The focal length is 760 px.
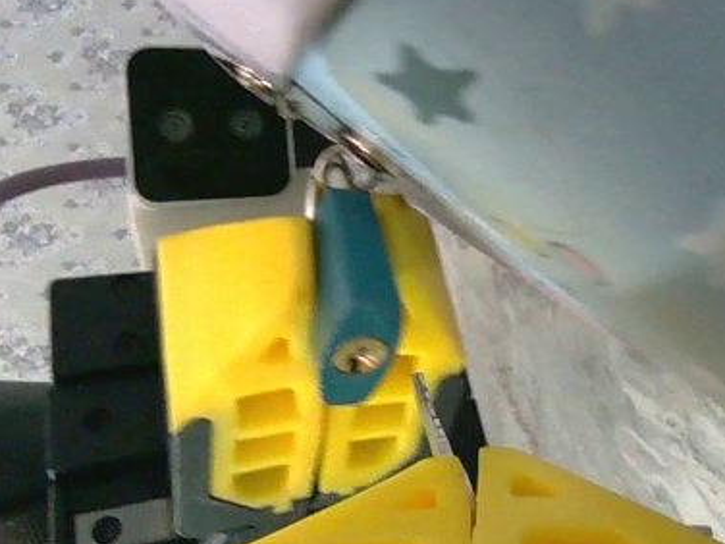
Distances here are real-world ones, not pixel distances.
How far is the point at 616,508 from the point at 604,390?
0.22m

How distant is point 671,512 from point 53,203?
0.67 m

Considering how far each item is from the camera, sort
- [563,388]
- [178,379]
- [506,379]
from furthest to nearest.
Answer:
[506,379] > [563,388] > [178,379]

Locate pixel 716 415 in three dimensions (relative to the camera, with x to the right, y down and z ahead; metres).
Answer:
(0.101, 0.042, 0.208)

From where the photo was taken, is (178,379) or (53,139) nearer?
(178,379)

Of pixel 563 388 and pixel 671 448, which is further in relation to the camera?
pixel 563 388

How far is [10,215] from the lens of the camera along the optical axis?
75.4 cm

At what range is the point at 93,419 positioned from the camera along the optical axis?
177 millimetres

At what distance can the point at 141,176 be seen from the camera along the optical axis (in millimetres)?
181

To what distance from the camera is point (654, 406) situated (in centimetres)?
24.5

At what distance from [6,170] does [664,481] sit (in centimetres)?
68.9

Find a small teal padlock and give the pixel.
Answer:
(355, 296)

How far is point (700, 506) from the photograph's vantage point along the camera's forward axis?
21.8 cm

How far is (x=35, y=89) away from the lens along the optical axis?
755 millimetres

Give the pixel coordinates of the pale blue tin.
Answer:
(712, 35)

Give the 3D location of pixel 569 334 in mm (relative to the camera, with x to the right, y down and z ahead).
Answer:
(89, 27, 319)

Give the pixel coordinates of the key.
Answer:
(432, 417)

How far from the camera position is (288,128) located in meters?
0.19

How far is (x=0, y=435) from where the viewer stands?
0.21 m

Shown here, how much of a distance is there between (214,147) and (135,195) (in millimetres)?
21
